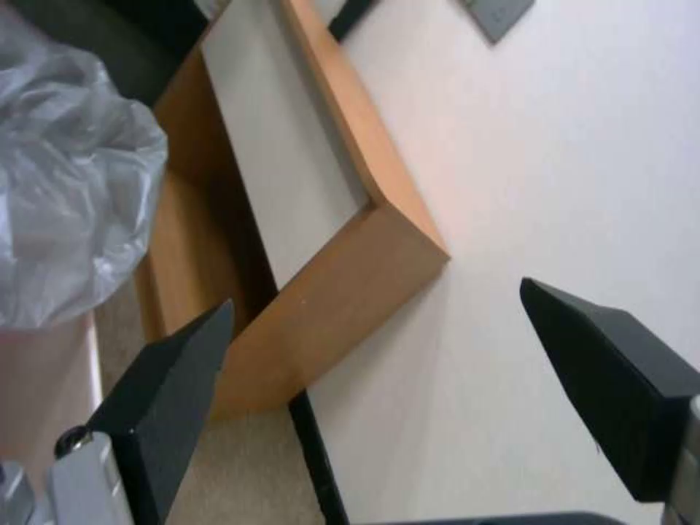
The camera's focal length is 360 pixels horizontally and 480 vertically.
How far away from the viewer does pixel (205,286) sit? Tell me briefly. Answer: Pixel (205,286) has a depth from the camera of 66.0cm.
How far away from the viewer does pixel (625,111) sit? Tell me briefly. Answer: Pixel (625,111) has a depth from the camera of 56.6cm.
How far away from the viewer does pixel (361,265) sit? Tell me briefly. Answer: Pixel (361,265) has a depth from the camera of 49.1cm.
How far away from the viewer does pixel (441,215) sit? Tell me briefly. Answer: Pixel (441,215) has a depth from the camera of 70.5cm.
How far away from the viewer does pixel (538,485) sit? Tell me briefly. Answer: Pixel (538,485) has a depth from the camera of 57.8cm.
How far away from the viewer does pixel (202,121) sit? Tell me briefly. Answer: Pixel (202,121) has a depth from the camera of 68.5cm.
